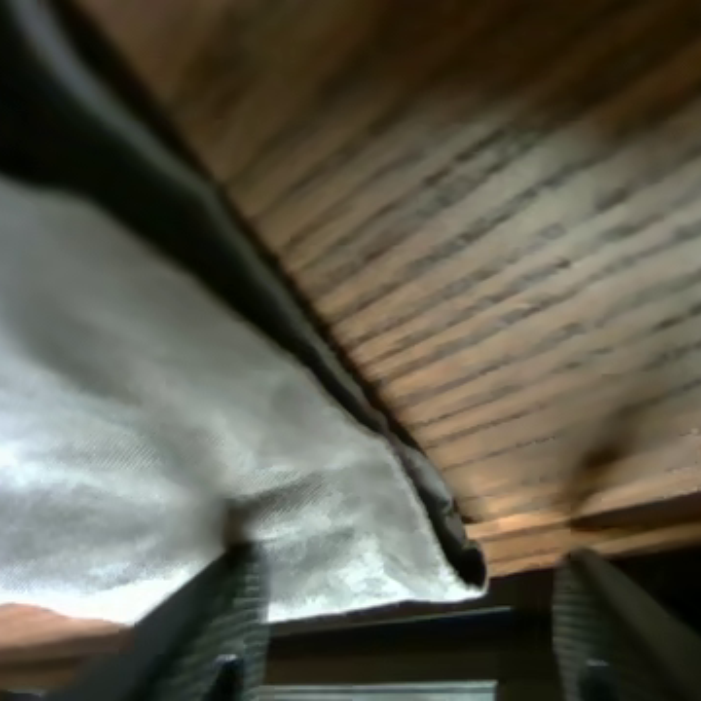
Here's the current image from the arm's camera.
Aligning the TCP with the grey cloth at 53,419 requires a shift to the left.
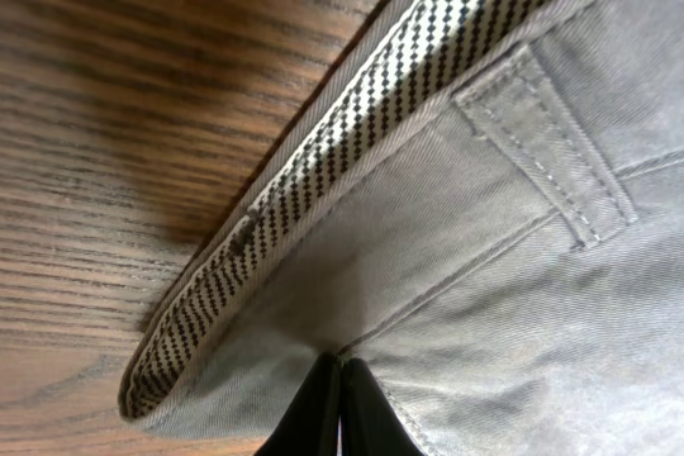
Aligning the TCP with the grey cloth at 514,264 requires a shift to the right.
